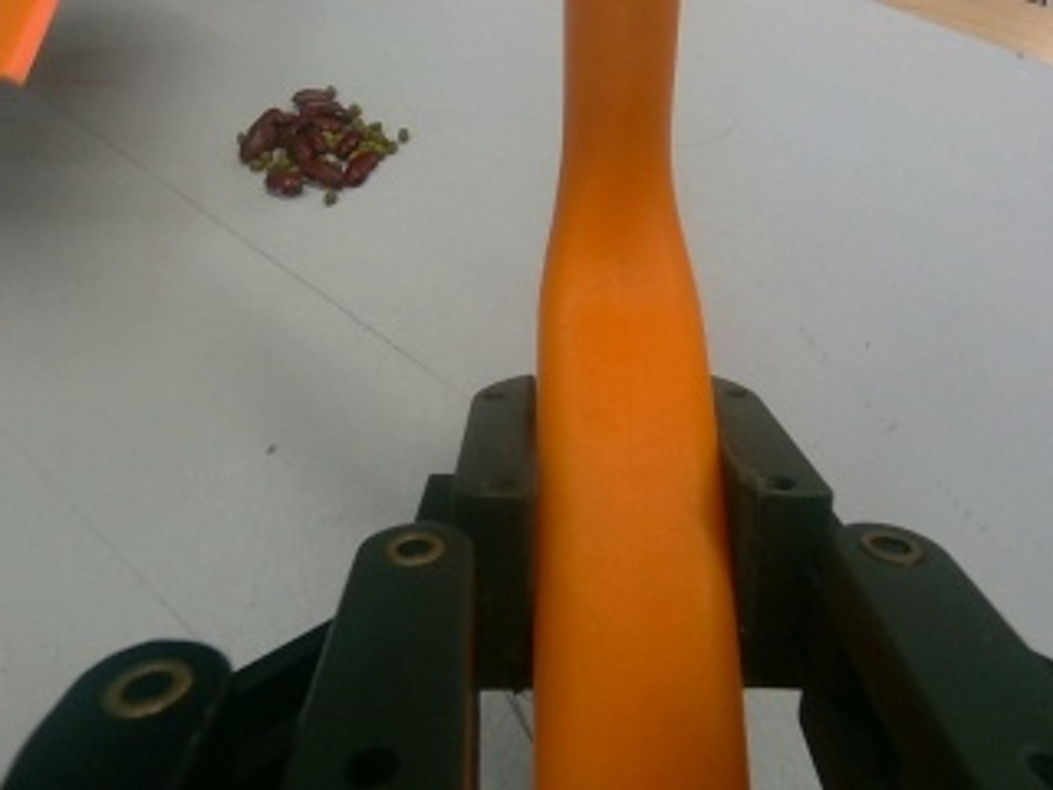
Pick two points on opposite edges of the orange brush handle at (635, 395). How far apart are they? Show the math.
Real size ≈ 2.2 cm
Endpoints: (542, 398), (709, 393)
Size in pixels = √((709 - 542)² + (398 - 393)²) = 167 px
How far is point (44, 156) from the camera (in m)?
0.265
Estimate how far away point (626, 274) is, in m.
0.107
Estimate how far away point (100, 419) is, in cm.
20.2
